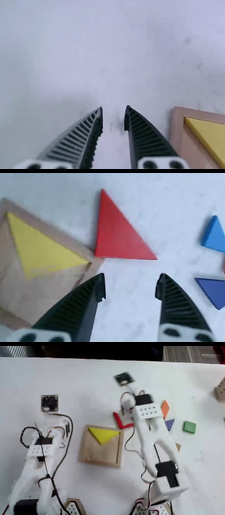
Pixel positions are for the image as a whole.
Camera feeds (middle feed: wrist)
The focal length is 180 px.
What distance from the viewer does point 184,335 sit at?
7.5 centimetres

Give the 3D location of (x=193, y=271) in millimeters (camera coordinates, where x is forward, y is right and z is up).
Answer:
(221, 101, -17)

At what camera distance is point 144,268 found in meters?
0.218

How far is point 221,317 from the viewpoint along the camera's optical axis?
236mm

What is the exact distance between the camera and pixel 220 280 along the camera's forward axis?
22.6 centimetres

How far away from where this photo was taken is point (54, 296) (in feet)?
0.711

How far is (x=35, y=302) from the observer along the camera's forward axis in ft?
0.711

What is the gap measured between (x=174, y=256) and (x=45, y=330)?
0.178 metres

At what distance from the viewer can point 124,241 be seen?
20.9 cm

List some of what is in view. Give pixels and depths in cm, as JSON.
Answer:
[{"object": "light blue triangle", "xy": [214, 236], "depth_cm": 21.3}, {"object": "dark blue triangle", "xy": [219, 292], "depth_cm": 22.4}, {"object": "red triangle", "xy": [118, 238], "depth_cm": 20.8}]

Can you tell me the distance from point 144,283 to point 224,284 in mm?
99

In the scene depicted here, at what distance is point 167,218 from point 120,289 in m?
0.103

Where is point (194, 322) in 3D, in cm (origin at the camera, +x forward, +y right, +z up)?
(8.4, 3.8, -3.0)

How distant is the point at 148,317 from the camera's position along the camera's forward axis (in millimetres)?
229
